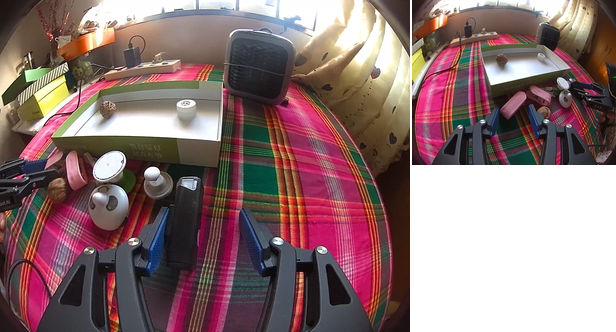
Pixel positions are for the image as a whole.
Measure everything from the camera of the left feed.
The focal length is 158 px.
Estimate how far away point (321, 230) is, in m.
0.112
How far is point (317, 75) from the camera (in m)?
0.308
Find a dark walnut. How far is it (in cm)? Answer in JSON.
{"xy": [107, 108], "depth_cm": 20.2}
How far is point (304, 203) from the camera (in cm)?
13.1
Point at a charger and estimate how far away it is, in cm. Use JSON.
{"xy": [132, 57], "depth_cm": 35.0}
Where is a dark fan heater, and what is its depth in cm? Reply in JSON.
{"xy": [258, 66], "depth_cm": 19.8}
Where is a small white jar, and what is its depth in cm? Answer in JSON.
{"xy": [186, 108], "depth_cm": 19.4}
